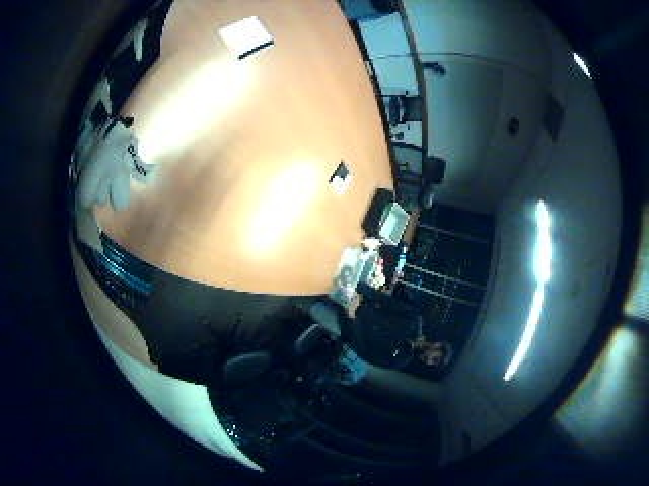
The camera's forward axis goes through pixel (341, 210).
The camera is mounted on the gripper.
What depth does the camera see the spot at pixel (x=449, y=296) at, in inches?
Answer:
It's roughly 118.5 inches from the lens.
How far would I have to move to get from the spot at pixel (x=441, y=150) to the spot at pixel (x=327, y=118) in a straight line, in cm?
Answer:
I'd say 305.4 centimetres.
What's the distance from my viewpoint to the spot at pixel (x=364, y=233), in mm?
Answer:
The depth is 1366 millimetres.
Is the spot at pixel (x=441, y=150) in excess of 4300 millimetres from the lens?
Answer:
no
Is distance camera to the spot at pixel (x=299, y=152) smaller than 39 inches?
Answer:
yes
